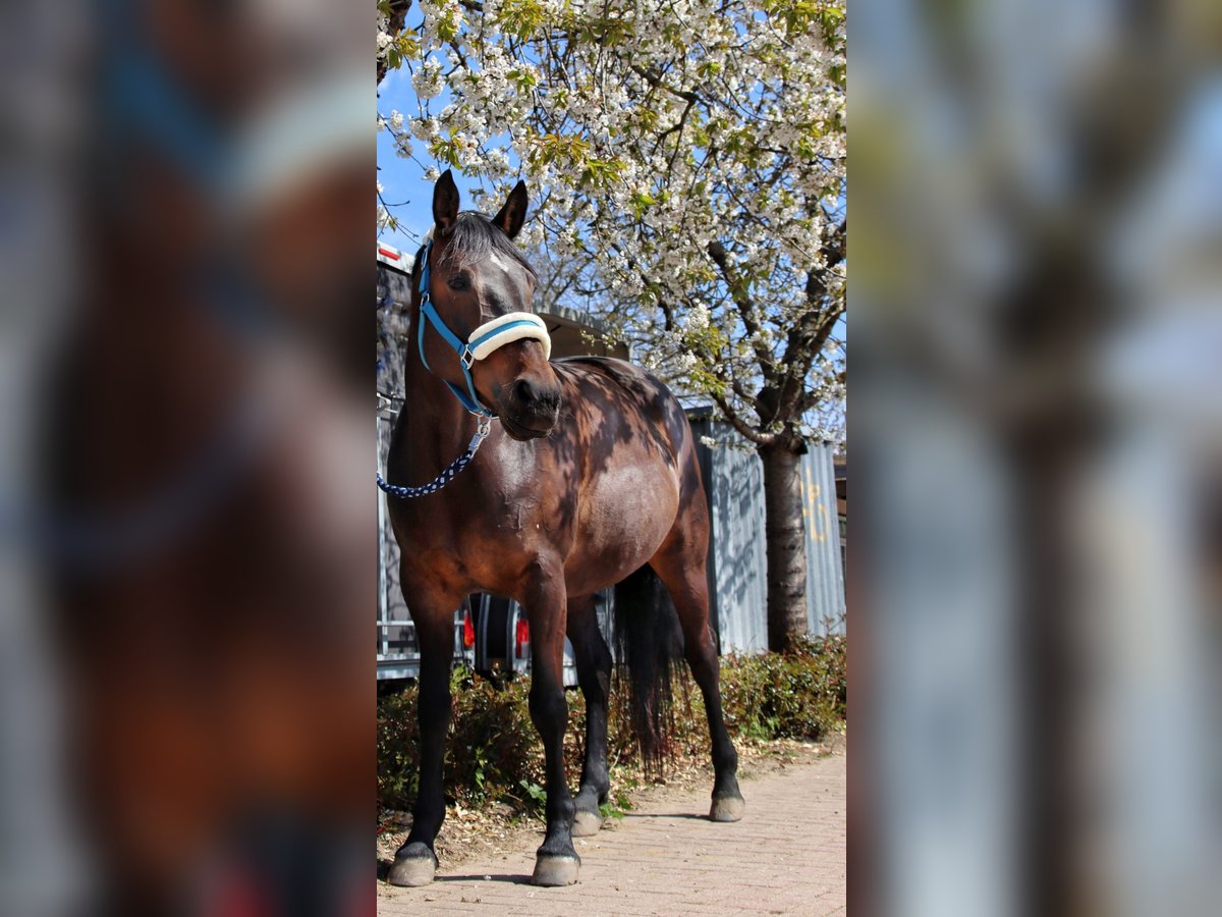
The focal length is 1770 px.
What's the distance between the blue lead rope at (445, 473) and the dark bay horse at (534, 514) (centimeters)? 27.7cm
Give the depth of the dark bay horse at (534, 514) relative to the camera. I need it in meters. 4.727m
